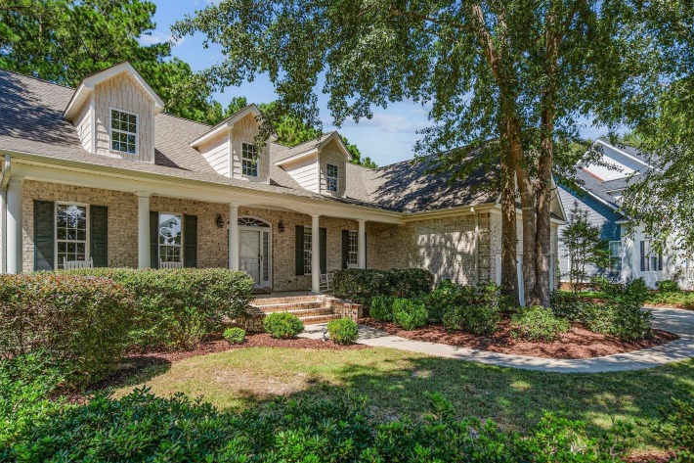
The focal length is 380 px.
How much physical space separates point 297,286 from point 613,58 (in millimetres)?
11754

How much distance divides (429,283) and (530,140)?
20.0 ft

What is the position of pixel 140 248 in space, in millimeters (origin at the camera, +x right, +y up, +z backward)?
(-4988, -406, -9307)

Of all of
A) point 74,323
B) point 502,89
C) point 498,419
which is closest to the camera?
point 498,419

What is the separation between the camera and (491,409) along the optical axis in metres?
4.43

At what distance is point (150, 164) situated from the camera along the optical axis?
10613 millimetres

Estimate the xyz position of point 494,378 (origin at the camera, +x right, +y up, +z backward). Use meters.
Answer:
(2.27, -2.26, -5.66)

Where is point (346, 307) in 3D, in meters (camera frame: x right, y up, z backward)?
(0.00, -2.19, -10.74)

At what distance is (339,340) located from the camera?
25.7 ft

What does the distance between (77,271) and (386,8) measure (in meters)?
8.16

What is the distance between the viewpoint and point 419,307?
9682 mm

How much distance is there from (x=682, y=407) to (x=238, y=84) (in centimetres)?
988

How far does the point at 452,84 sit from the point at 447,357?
7.66 metres

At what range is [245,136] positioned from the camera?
41.1ft

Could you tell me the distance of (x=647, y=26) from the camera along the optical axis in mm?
8348

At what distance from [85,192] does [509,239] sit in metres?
11.8

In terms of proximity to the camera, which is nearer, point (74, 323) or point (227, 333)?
point (74, 323)

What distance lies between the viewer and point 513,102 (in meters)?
8.60

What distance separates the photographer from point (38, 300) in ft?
16.4

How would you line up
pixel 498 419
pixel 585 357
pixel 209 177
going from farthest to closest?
pixel 209 177
pixel 585 357
pixel 498 419

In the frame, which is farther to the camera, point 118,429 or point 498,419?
point 498,419

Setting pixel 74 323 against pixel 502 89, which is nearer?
pixel 74 323

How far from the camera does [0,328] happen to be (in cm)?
481
